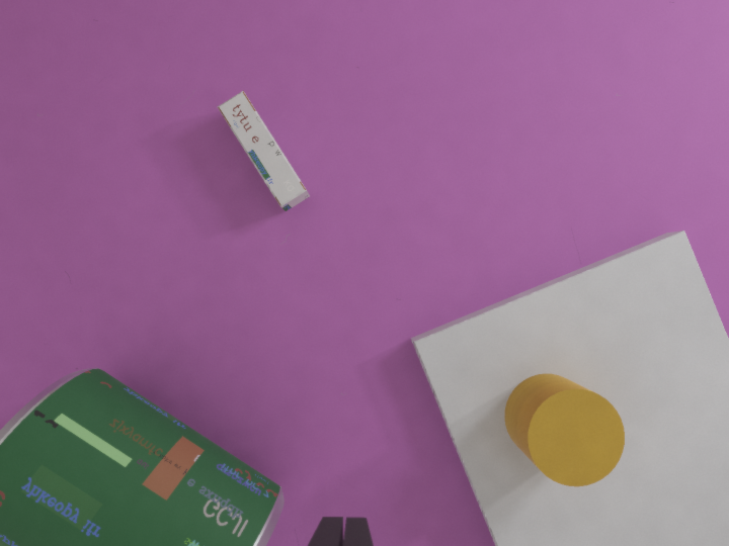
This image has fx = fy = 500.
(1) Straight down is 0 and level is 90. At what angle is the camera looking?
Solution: About 1 deg.
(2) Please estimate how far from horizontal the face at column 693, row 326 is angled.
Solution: About 0 deg.
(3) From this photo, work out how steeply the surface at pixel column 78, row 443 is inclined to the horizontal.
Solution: About 40 deg.
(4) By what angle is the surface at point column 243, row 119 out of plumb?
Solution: About 90 deg.
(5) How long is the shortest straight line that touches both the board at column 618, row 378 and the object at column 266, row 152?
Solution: About 9.0 cm.
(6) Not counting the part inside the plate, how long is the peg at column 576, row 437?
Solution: About 3.3 cm.
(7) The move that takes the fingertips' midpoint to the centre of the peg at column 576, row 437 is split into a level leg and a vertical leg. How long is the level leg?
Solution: About 9.7 cm.
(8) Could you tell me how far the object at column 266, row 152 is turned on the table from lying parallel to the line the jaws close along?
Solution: About 57 deg.
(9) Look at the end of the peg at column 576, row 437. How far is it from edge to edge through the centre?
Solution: About 4.2 cm.
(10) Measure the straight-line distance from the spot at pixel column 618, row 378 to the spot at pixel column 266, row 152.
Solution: About 20.5 cm.
